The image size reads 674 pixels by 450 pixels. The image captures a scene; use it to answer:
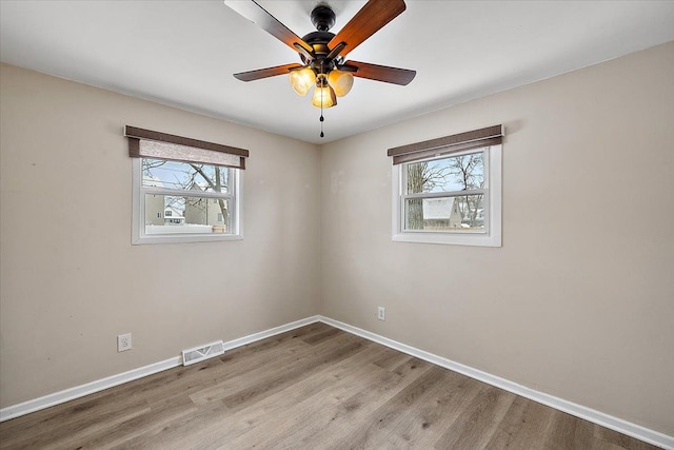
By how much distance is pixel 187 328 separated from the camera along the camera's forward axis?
108 inches

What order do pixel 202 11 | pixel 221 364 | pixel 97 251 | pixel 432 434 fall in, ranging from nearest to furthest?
pixel 202 11
pixel 432 434
pixel 97 251
pixel 221 364

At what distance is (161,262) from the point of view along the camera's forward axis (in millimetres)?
2598

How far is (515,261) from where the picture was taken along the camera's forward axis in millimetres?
2283

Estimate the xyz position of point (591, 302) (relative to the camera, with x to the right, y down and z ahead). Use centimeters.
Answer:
(170, 52, 196)

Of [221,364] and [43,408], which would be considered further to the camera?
[221,364]

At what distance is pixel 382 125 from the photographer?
3.17 m

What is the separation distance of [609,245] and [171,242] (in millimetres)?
3350

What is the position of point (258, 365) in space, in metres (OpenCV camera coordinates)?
(-0.72, 1.29, 2.69)

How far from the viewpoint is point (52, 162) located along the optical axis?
2092 mm

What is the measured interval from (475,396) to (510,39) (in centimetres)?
243

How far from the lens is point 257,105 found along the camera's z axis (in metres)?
2.64

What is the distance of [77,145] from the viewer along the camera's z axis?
7.18ft

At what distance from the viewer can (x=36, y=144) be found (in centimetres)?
204

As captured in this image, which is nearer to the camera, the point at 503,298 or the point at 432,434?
the point at 432,434

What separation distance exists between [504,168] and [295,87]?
1.76 metres

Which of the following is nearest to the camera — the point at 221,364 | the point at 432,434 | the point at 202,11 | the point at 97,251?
the point at 202,11

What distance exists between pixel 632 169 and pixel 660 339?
1.04 metres

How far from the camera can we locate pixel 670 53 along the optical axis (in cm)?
171

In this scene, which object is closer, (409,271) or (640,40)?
(640,40)

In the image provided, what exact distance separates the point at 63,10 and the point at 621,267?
3.48m

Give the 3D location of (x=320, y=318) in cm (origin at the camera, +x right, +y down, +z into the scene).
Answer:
(-22, 124, 387)

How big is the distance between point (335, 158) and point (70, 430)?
3.28m
